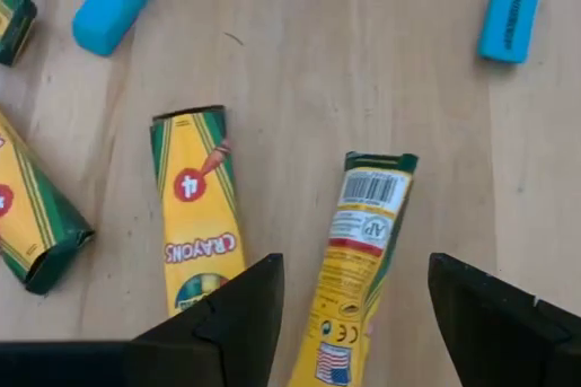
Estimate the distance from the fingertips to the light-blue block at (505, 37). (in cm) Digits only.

14.3

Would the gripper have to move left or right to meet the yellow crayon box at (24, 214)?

left

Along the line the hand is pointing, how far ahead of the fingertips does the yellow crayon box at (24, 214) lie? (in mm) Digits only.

49

